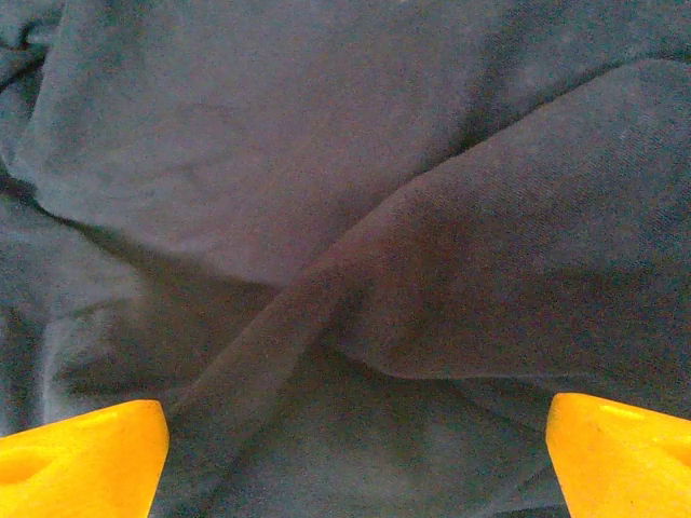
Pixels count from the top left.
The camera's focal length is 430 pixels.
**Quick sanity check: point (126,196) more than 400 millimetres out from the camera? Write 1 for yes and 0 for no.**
0

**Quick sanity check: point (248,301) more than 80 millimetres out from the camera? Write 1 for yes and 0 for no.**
1

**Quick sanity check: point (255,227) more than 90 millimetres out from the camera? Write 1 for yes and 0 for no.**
1

